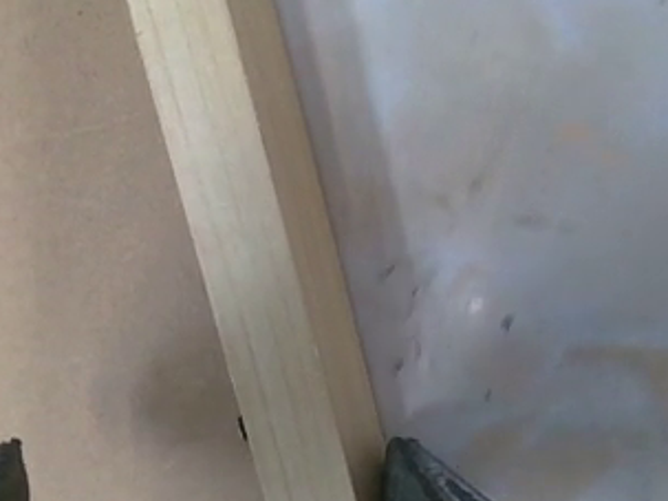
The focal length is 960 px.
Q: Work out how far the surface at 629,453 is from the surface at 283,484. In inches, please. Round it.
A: Around 2 in.
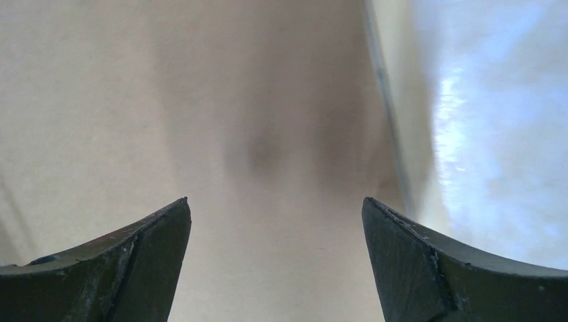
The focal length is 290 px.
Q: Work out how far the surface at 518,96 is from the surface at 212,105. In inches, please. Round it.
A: Around 6 in.
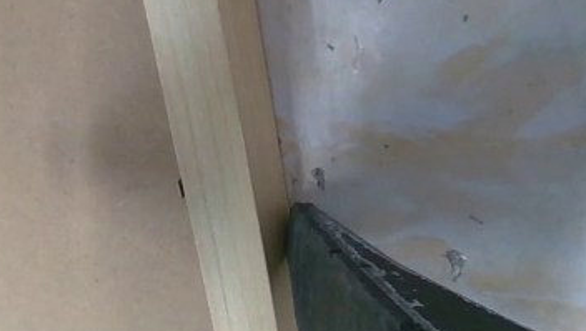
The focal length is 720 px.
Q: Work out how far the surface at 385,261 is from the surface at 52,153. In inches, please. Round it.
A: Around 3 in.
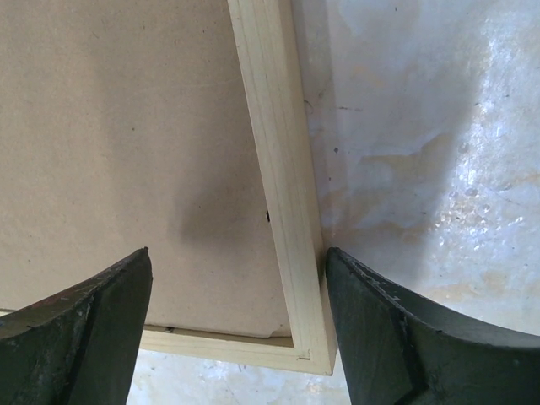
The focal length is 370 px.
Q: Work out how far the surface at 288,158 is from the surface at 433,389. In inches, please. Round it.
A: Around 3 in.
